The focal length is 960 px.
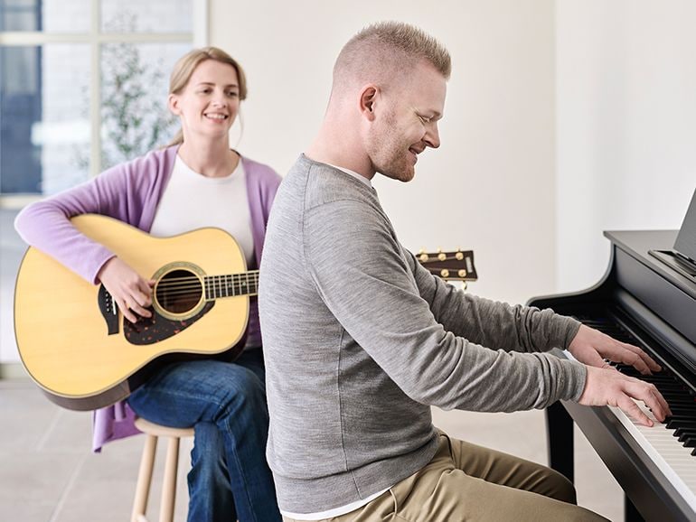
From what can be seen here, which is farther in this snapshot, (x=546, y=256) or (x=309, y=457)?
(x=546, y=256)

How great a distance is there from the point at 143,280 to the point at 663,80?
1672 mm

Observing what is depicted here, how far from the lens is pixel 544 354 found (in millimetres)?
1485

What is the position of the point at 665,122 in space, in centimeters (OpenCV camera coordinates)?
(96, -42, 291)

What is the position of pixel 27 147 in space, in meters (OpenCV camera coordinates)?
(-1.41, -0.50, 4.23)

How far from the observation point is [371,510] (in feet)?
5.02

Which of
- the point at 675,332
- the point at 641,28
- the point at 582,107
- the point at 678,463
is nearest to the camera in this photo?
the point at 678,463

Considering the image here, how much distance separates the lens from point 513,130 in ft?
13.4

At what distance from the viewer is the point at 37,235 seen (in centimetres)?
241

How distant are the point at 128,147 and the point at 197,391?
7.58ft

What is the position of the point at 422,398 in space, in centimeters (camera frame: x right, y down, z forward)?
(11, 21, 144)

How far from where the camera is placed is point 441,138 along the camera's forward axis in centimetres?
405

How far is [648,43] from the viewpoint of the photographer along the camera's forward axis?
3.03 meters

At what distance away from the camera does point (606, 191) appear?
11.3ft

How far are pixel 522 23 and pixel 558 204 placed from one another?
781 mm

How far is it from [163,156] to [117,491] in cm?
115

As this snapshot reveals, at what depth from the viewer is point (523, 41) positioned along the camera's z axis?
4047 millimetres

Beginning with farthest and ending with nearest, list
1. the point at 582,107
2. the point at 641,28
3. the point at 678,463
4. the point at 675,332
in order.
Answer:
the point at 582,107
the point at 641,28
the point at 675,332
the point at 678,463

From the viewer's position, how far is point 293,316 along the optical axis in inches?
59.9

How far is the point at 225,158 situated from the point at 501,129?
1.79 meters

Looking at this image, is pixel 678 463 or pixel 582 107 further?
pixel 582 107

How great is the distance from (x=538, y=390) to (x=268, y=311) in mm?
448
